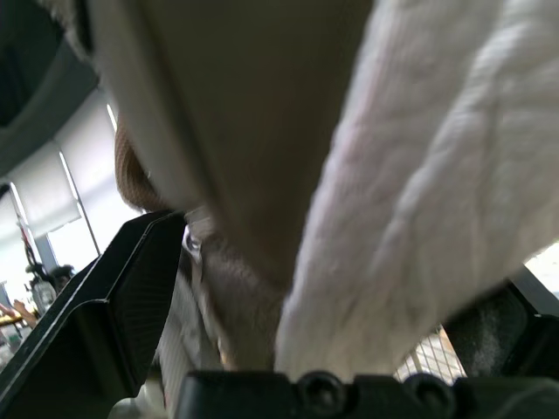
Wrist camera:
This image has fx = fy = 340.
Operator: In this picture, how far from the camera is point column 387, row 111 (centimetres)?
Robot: 8.2 cm.
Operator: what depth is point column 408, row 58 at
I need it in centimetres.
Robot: 8.0 cm.
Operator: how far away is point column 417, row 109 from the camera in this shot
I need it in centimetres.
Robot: 8.2 cm.
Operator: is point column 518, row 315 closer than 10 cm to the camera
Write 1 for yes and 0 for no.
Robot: 1
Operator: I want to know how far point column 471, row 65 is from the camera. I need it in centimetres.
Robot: 8.0 cm.
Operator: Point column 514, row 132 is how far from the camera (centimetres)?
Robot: 7.8 cm.
